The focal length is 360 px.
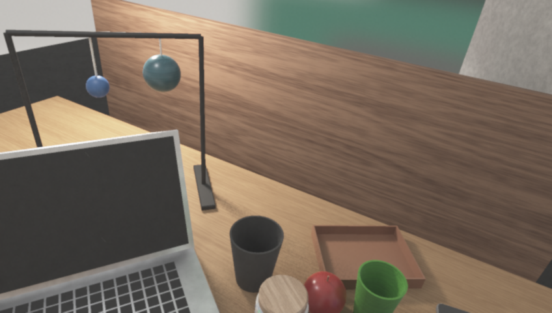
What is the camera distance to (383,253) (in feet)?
2.25

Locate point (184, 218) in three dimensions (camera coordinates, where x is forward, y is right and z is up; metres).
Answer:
(0.629, -0.160, -0.107)

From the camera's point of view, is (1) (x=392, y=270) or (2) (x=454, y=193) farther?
(2) (x=454, y=193)

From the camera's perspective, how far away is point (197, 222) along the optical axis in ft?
2.35

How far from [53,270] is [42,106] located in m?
0.72

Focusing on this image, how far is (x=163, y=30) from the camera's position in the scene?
1.07m

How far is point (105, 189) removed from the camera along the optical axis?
565 mm

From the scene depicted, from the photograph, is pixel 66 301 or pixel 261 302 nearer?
pixel 261 302

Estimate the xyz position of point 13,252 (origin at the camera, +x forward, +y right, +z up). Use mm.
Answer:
(523, -381, -139)

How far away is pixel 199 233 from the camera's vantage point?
2.265ft

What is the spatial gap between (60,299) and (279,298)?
12.98 inches

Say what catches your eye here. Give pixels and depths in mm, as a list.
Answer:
- cup (381, 285): 563 mm
- ball (161, 73): 625 mm

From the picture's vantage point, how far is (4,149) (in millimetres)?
871

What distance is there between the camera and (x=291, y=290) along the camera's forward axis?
1.582 ft

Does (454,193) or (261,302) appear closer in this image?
(261,302)

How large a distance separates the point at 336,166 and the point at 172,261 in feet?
1.73

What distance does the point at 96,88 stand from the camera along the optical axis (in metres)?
0.62

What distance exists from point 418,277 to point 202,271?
0.38 metres
